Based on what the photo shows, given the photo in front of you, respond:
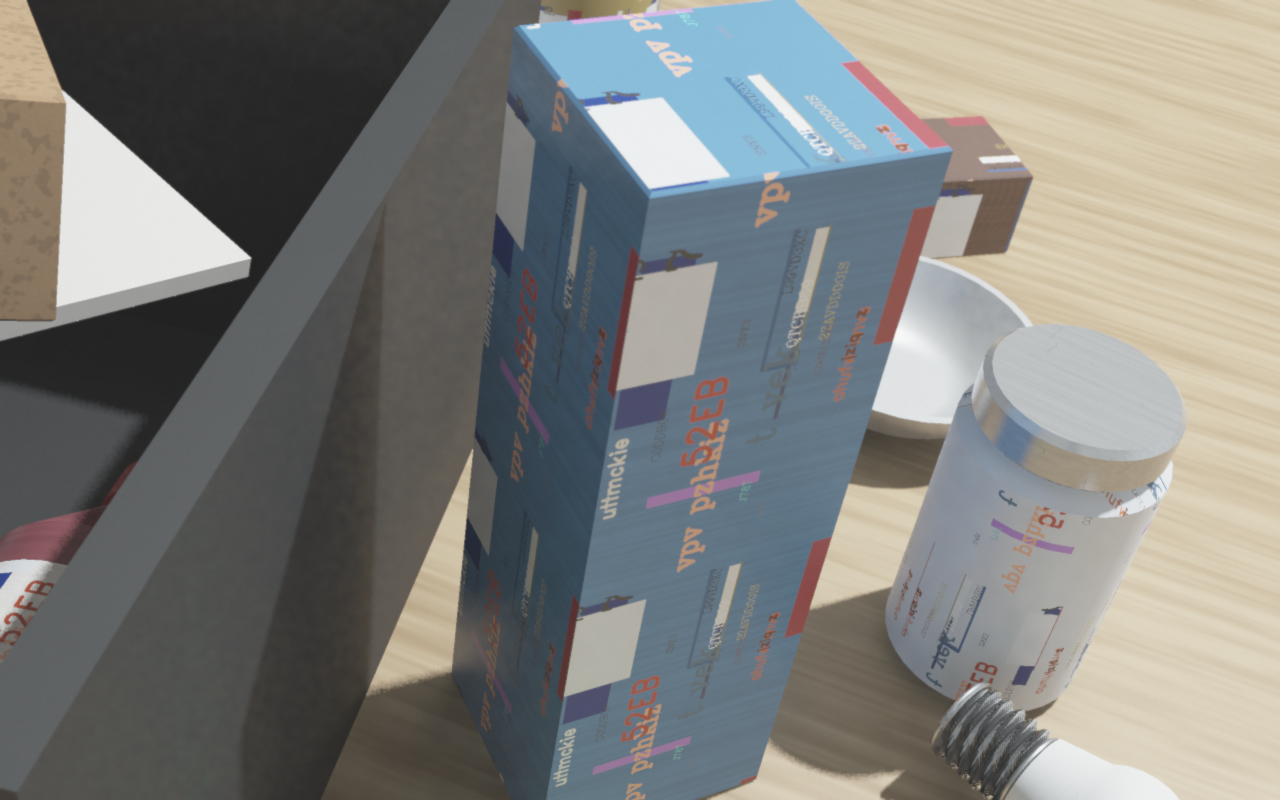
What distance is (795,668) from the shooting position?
0.47 m

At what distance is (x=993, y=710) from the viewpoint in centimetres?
43.2

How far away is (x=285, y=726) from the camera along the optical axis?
0.36 metres

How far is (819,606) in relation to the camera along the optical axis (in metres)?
0.50

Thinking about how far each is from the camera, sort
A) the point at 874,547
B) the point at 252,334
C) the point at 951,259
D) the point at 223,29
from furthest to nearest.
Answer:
the point at 951,259 → the point at 874,547 → the point at 223,29 → the point at 252,334

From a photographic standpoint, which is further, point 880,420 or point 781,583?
point 880,420

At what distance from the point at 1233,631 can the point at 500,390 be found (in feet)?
0.91

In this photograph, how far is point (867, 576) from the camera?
1.668 ft

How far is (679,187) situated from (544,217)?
0.05 meters

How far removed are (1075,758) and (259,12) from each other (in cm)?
31.2

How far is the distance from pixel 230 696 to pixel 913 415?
11.19 inches

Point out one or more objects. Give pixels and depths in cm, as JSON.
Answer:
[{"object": "box", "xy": [674, 385], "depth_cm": 31.7}]

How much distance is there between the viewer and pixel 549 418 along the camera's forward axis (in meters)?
0.34

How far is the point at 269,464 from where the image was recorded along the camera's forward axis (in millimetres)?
297

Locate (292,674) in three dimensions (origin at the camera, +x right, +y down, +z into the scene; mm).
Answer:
(-78, 62, 354)

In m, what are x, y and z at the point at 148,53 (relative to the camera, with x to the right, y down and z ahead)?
(-0.149, -0.105, 0.481)

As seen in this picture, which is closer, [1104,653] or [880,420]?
[1104,653]

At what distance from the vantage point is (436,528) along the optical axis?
1.623ft
